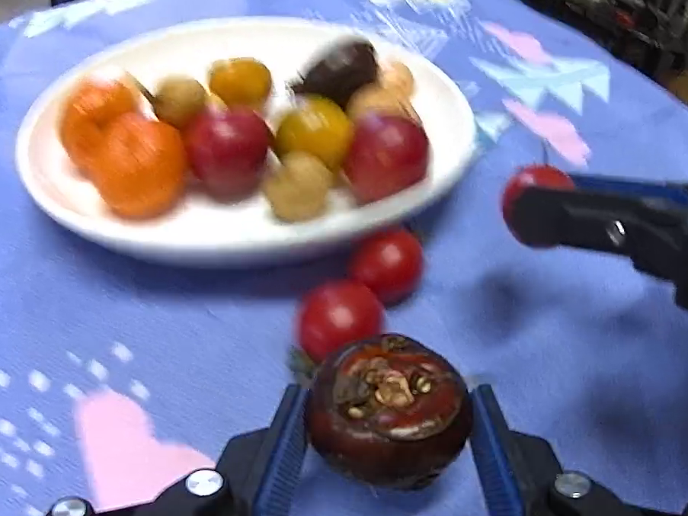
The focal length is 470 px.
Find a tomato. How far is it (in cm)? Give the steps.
Location: (338, 312)
Edges: (297, 334), (375, 297)
Apparent size = √((375 - 297)² + (334 - 297)²) = 86 px
True size ≈ 2.9 cm
Depth = focal length × true size / apparent size = 470 × 2.9 / 86 = 15.8 cm
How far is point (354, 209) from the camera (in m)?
0.212
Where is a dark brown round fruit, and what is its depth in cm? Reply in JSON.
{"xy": [388, 408], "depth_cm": 10.4}
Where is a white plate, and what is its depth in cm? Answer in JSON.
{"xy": [186, 47], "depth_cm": 28.6}
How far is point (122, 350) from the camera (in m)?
0.153
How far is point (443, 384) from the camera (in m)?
0.111
